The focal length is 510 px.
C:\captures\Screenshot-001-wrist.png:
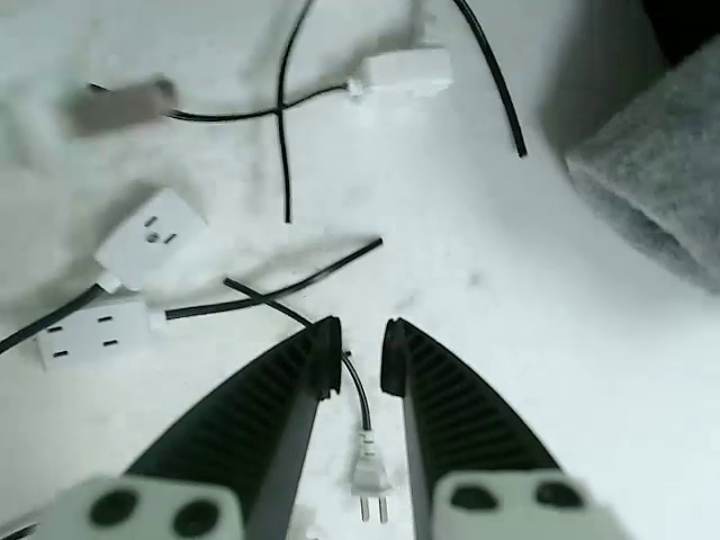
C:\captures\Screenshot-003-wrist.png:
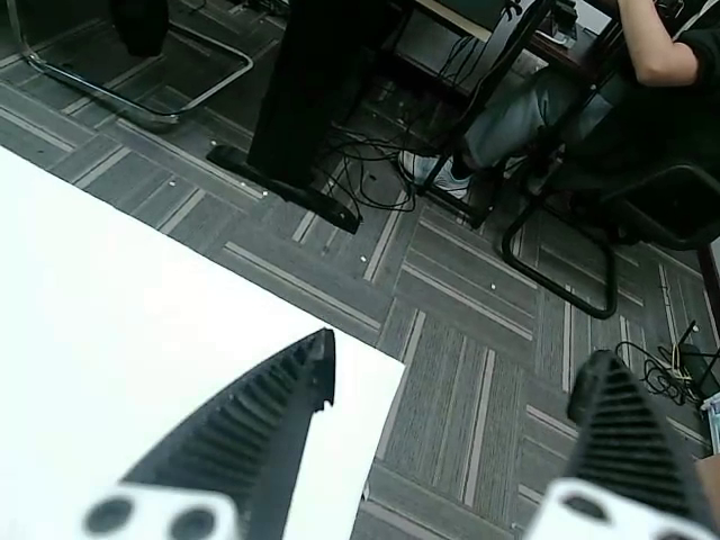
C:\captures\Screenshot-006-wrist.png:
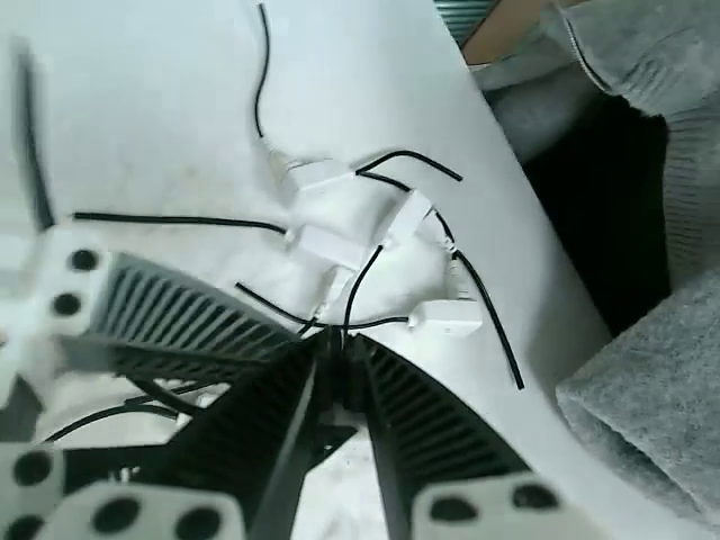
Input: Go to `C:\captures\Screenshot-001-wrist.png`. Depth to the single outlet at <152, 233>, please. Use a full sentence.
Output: From where the picture was taken, the single outlet at <152, 233> is about 0.263 metres away.
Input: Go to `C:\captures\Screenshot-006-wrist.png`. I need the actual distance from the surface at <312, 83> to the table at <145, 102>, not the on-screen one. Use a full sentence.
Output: The estimated distance from the table at <145, 102> to the surface at <312, 83> is 0.124 metres.
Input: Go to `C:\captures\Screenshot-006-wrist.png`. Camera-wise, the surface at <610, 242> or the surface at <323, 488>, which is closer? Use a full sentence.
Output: Comparing the surface at <610, 242> with the surface at <323, 488>, the nearer to the camera is the surface at <323, 488>.
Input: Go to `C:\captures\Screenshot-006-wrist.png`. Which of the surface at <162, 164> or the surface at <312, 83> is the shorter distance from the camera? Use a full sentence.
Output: Weighing the surface at <162, 164> against the surface at <312, 83> for camera distance, the nearer is the surface at <162, 164>.
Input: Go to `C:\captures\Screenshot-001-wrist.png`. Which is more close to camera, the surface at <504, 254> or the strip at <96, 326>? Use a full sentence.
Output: Looking at the surface at <504, 254> and the strip at <96, 326>, the camera sits closer to the strip at <96, 326>.
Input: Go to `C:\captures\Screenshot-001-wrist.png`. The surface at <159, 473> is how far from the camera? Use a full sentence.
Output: The estimated depth of the surface at <159, 473> from the camera is 0.081 metres.
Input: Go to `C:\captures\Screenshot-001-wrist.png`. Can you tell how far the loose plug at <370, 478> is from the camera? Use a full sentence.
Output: The camera is separated from the loose plug at <370, 478> by 0.306 metres.
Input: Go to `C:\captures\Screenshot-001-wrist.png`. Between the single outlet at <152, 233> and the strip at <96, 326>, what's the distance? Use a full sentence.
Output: As the crow flies, the single outlet at <152, 233> to the strip at <96, 326> is 0.055 metres.
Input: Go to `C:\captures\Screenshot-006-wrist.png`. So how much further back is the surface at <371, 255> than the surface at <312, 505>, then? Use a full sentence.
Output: The depth gap between the surface at <312, 505> and the farther surface at <371, 255> is 0.057 metres.
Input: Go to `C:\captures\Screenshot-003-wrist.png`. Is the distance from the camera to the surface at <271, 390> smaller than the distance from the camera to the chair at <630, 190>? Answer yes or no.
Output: yes
